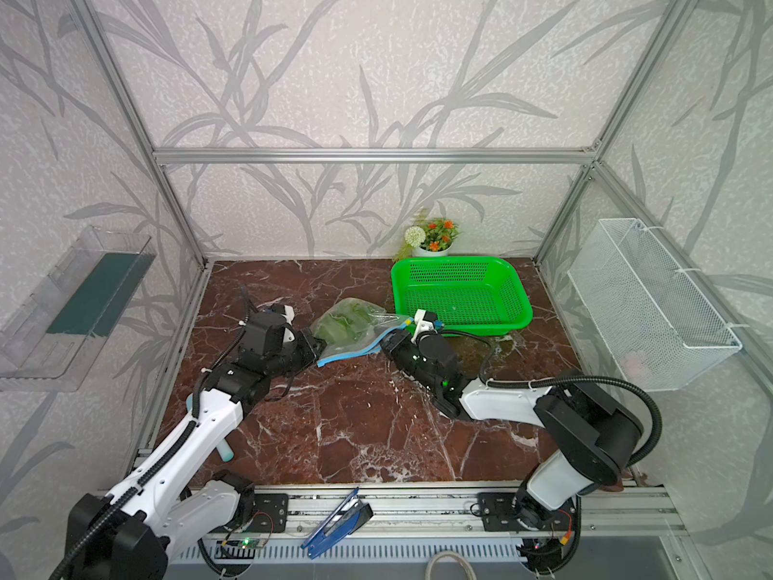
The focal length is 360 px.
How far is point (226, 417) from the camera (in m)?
0.512
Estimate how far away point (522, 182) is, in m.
1.057
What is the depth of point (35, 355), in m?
0.634
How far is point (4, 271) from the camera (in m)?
0.577
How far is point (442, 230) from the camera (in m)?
1.069
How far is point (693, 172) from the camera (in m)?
0.716
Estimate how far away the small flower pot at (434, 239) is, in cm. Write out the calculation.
Edges: (428, 221), (439, 257)
True size ≈ 11.8 cm
Apparent size = √((439 - 428)² + (257 - 221)²) = 38 px
Distance from the camera = focal length · true size / apparent size = 360 · 11.8 / 38 = 111.8 cm
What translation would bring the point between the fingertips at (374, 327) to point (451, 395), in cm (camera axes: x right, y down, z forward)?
13.6, 10.9, -18.3
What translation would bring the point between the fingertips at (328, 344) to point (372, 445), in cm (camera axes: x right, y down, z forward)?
10.0, 24.8, 5.3
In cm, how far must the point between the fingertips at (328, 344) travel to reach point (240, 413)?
28.4
